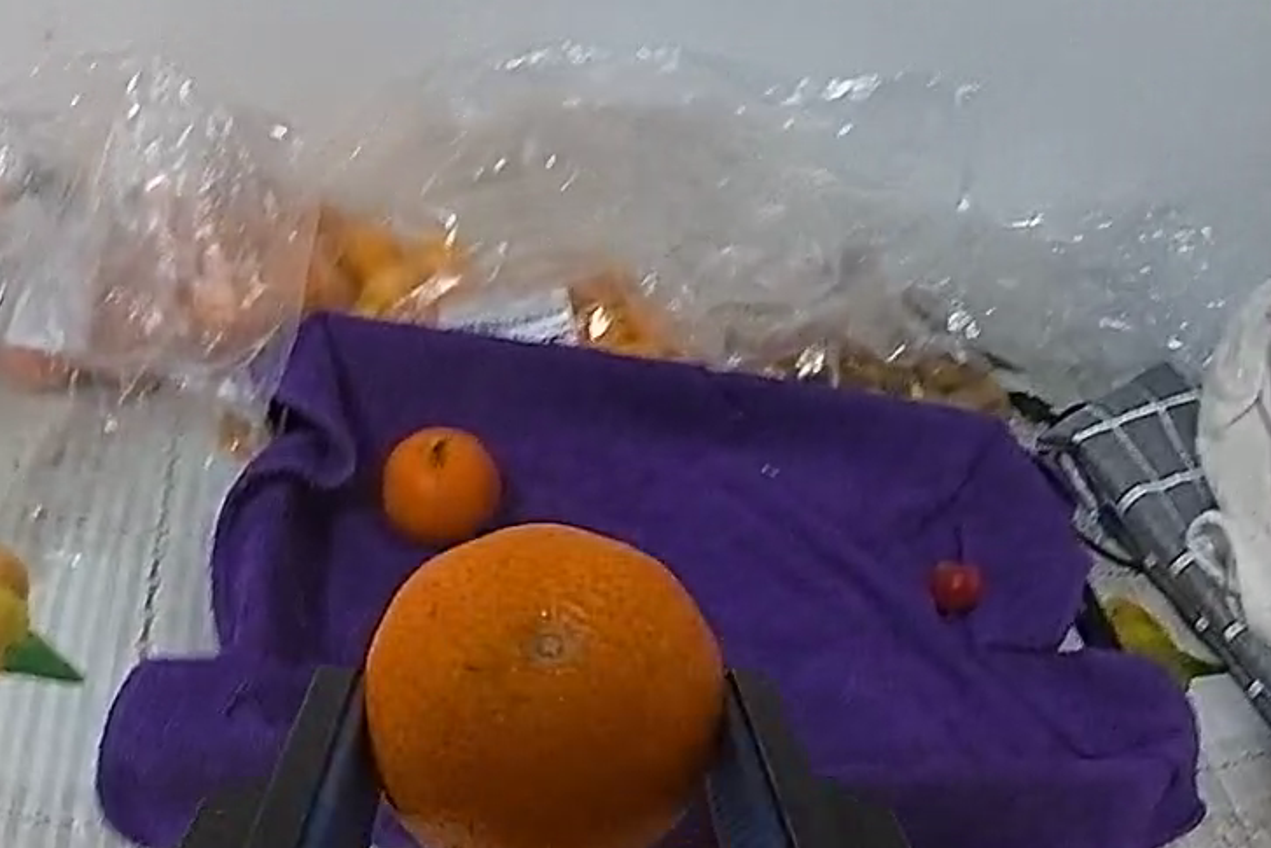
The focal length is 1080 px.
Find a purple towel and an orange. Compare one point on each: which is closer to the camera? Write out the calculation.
Purple towel: at (806, 516), depth ≈ 44.2 cm
Orange: at (544, 681), depth ≈ 10.2 cm
Comparison: 10.2 < 44.2
Closer: orange
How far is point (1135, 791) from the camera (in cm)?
32.4
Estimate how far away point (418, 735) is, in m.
0.103
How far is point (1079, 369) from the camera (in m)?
0.589
